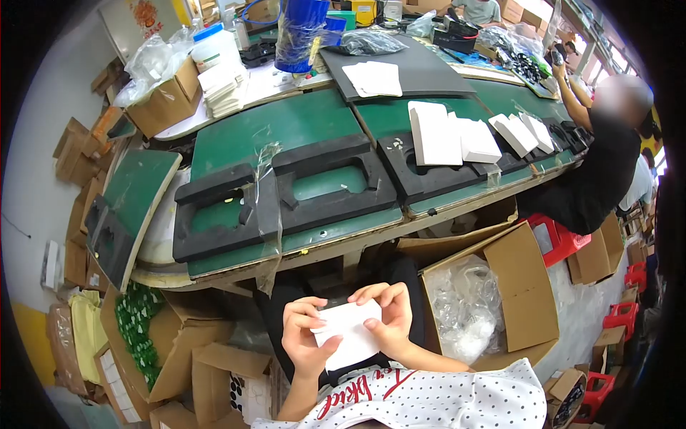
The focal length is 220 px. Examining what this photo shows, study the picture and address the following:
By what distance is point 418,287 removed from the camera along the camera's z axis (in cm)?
57.7

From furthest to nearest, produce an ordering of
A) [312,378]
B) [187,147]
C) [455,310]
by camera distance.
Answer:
[455,310]
[187,147]
[312,378]

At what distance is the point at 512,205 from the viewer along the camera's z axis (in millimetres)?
937

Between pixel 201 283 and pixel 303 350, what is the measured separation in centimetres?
33.3

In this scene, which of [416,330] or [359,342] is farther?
[416,330]

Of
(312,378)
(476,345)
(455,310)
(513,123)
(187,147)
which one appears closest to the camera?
(312,378)

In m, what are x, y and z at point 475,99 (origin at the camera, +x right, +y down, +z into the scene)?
(0.414, -0.372, 0.480)

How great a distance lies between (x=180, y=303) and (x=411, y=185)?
0.90 metres

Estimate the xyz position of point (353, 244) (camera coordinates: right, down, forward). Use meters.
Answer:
(0.033, 0.046, 0.470)

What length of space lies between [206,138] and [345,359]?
0.57 meters

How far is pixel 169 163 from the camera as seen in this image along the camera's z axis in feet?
1.40

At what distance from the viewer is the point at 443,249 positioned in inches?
25.91

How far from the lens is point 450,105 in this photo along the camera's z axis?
0.47 metres

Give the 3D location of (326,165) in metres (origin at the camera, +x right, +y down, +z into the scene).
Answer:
(-0.019, -0.100, 0.368)

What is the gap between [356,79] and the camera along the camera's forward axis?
45.3 cm

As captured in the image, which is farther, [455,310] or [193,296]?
[455,310]

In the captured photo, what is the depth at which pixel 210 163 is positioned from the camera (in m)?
0.42

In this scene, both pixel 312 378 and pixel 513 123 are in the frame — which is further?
pixel 513 123

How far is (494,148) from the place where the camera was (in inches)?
13.02

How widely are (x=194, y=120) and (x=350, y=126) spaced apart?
1.515 ft

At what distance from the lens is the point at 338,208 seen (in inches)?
13.00

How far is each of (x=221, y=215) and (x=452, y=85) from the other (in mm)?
653

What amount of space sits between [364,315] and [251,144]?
1.327 feet
